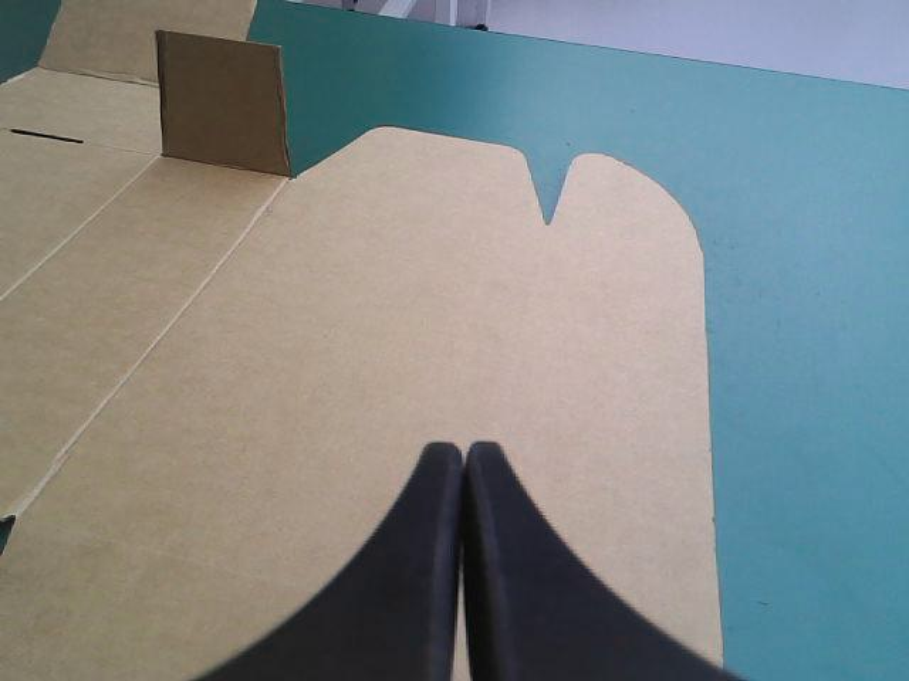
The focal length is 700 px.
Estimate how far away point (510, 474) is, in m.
0.106
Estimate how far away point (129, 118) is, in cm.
54.2
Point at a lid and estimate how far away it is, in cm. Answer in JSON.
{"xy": [425, 325], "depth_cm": 38.7}
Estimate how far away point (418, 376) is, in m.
0.358
